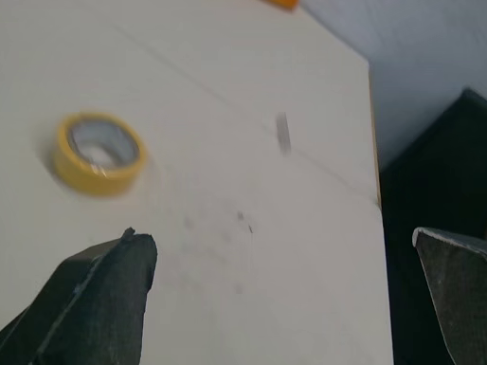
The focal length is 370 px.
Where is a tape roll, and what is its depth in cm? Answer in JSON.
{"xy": [100, 156], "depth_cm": 21.2}
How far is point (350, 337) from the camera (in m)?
0.254
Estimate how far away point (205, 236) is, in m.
0.237
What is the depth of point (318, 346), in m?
0.234
